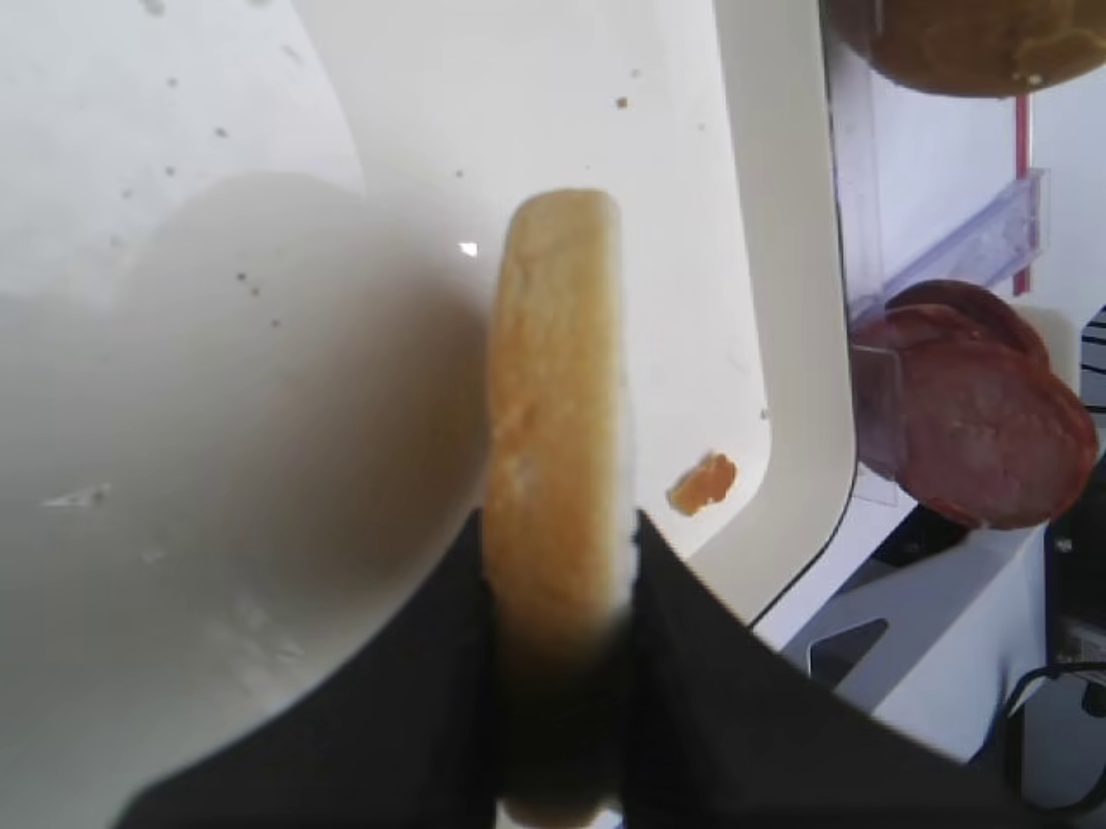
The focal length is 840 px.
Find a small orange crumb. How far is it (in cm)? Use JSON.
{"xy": [709, 482], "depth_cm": 24.4}
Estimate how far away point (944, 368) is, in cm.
24.3
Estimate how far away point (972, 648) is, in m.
0.406
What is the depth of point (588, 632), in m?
0.092
